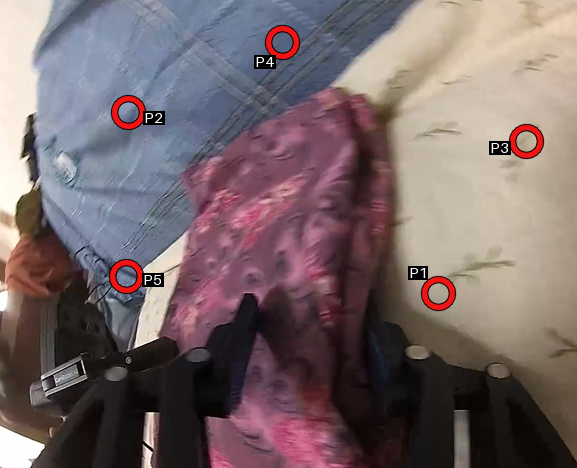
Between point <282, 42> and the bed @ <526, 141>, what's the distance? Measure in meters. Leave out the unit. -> 0.147
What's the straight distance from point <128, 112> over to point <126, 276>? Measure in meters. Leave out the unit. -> 0.470
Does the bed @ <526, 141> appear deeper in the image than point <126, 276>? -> No
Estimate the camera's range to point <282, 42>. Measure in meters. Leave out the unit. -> 0.147
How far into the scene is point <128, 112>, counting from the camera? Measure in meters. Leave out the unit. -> 0.227
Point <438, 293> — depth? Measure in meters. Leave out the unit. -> 0.083
